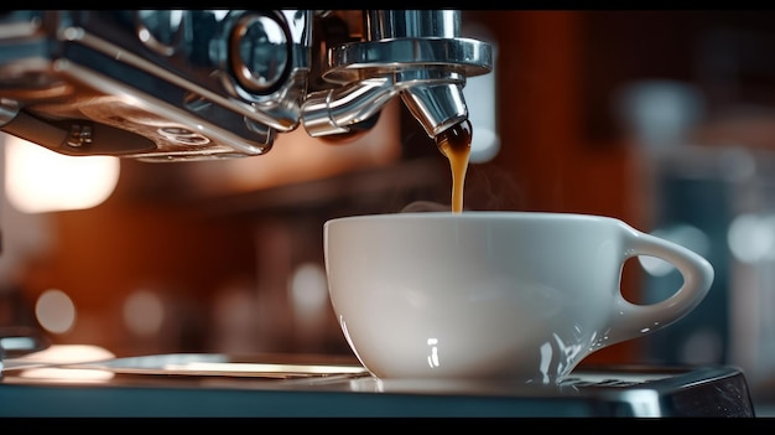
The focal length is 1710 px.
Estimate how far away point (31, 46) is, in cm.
45.3
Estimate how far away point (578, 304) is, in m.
0.493
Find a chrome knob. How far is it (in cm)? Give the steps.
Pixel: (260, 52)
Opposite edges: (260, 14), (260, 92)
Apparent span = 92 - 14 = 78 px
Physical span ≈ 2.3 cm
Depth = focal length × physical span / apparent span = 1710 × 2.3 / 78 = 50.4 cm
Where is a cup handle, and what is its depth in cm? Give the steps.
Pixel: (669, 306)
Opposite edges: (607, 345), (686, 248)
Apparent span = √((686 - 607)² + (345 - 248)²) = 125 px
Physical span ≈ 3.8 cm
Depth = focal length × physical span / apparent span = 1710 × 3.8 / 125 = 52.0 cm
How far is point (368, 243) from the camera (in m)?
0.494
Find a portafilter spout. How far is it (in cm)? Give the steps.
Pixel: (399, 70)
Opposite edges: (302, 104), (485, 42)
Apparent span = √((485 - 302)² + (104 - 42)²) = 193 px
Physical span ≈ 5.8 cm
Depth = focal length × physical span / apparent span = 1710 × 5.8 / 193 = 51.4 cm
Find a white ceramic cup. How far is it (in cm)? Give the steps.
Pixel: (494, 290)
Opposite edges: (331, 294), (710, 286)
Apparent span = √((710 - 331)² + (294 - 286)²) = 379 px
Physical span ≈ 10.8 cm
Depth = focal length × physical span / apparent span = 1710 × 10.8 / 379 = 48.7 cm
